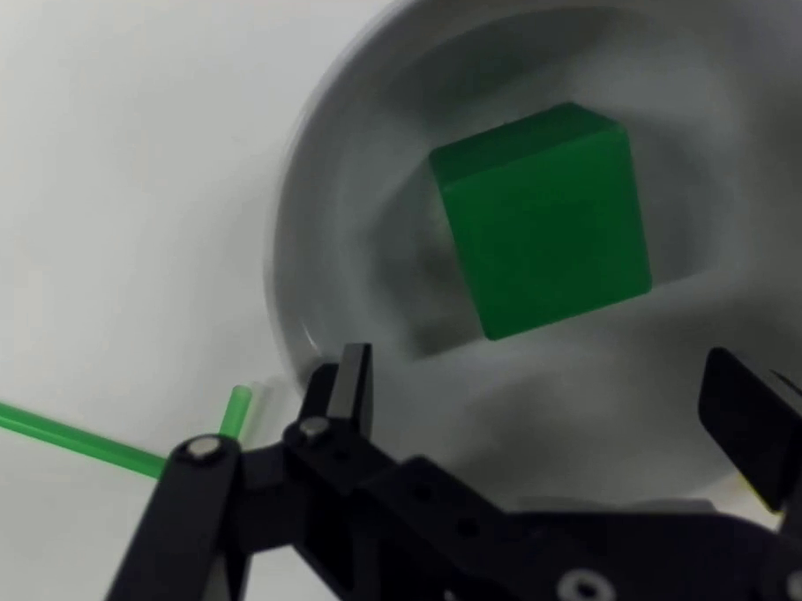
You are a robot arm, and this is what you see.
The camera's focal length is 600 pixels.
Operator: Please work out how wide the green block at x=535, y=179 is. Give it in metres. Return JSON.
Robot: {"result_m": 0.05}
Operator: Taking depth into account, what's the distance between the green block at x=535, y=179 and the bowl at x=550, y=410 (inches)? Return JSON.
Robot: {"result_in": 4}
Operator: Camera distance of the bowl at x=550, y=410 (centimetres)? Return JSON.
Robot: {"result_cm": 22}
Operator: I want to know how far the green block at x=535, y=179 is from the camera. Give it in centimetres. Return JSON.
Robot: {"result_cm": 16}
